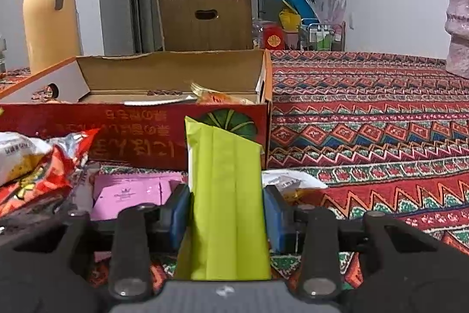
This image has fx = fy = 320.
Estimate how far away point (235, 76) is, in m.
0.48
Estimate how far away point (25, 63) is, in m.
2.85
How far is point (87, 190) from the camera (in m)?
0.23
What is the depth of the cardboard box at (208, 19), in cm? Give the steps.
Actual size ≈ 37.3 cm
Edges: (160, 22), (251, 18)
Apparent size = √((251 - 160)² + (22 - 18)²) = 91 px
Depth = focal length × actual size / apparent size = 320 × 37.3 / 91 = 131.2 cm
